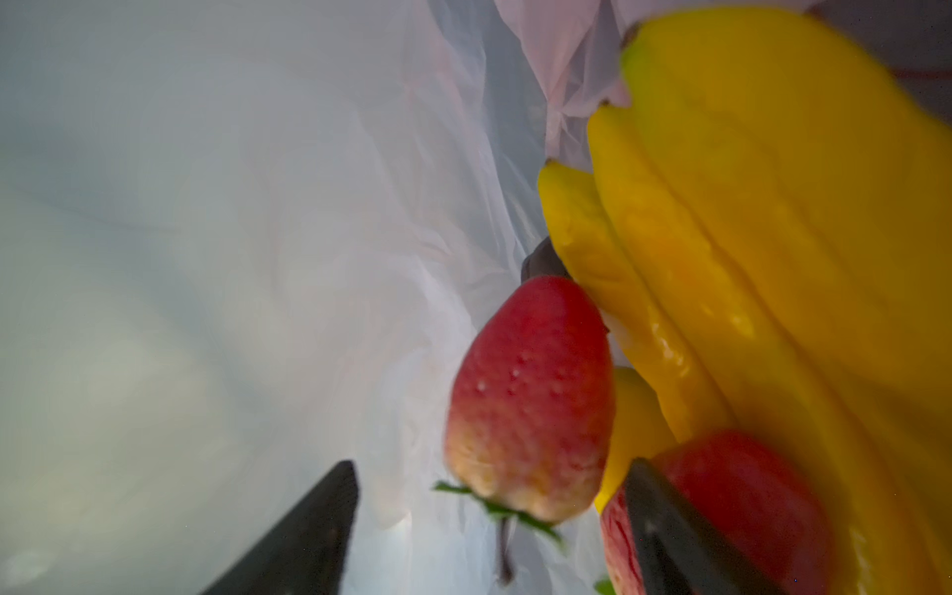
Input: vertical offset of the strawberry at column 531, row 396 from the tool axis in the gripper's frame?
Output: up 2.2 cm
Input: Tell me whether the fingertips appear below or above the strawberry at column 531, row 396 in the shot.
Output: below
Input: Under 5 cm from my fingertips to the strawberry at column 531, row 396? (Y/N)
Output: Y
